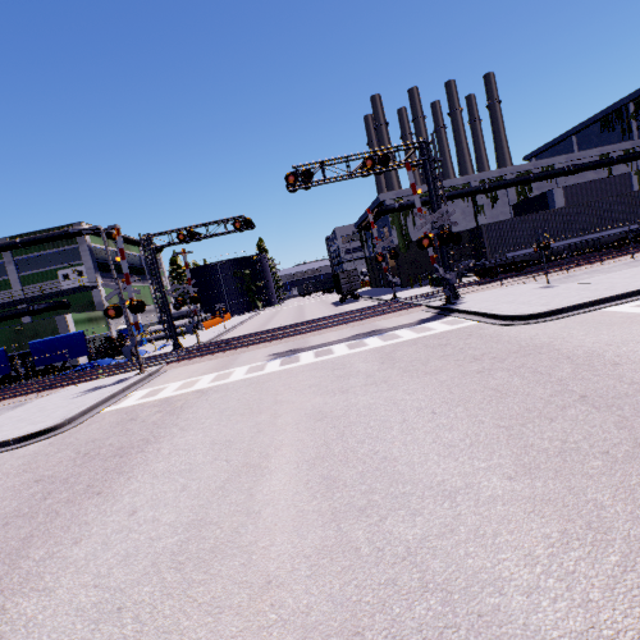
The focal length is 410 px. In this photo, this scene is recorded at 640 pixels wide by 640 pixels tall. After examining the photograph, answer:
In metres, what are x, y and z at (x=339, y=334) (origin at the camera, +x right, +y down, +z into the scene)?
(1.08, 0.78, 21.28)

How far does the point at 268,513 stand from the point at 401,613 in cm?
247

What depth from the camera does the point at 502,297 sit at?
19137mm

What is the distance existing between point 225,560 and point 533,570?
3178mm

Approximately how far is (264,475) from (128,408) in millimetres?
9919

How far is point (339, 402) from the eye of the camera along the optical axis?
954 cm

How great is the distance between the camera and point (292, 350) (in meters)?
19.7

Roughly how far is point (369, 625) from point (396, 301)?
28.2 meters

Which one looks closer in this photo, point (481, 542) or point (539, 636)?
point (539, 636)

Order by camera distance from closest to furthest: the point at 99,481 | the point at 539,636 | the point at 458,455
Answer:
the point at 539,636, the point at 458,455, the point at 99,481

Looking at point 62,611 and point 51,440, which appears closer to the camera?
point 62,611

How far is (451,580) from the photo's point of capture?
3545mm

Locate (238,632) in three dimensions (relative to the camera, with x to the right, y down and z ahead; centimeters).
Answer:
(-70, 272, 358)

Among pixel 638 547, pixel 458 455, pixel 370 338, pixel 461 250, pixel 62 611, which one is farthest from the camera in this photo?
pixel 461 250

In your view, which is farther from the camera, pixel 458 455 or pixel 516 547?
pixel 458 455

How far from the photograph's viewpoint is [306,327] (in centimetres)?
2606

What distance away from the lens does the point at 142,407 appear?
1429cm

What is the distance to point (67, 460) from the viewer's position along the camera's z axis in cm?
1011

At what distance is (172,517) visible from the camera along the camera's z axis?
595 cm

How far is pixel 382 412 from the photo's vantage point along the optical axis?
8.17 meters

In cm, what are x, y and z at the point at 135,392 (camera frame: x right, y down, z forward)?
(-789, 312, 1797)

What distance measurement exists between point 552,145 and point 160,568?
2800 inches

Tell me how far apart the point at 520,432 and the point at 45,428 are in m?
13.8
